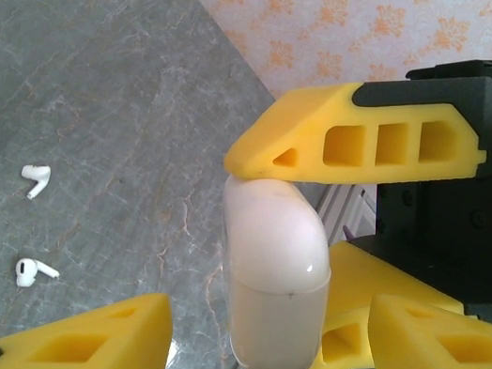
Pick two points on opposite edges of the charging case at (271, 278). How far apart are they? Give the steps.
Actual size ≈ 2.0 cm
Endpoints: (229, 281), (330, 276)
Apparent size = √((330 - 229)² + (281 - 276)²) = 101 px
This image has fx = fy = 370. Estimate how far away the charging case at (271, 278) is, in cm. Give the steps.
Depth = focal length · actual size / apparent size = 370 · 2.0 / 101 = 7.3 cm
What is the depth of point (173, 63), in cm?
52.6
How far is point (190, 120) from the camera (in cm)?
50.3
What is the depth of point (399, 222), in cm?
15.1
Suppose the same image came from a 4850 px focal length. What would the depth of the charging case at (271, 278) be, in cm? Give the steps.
Depth = focal length · actual size / apparent size = 4850 · 2.0 / 101 = 96.0 cm
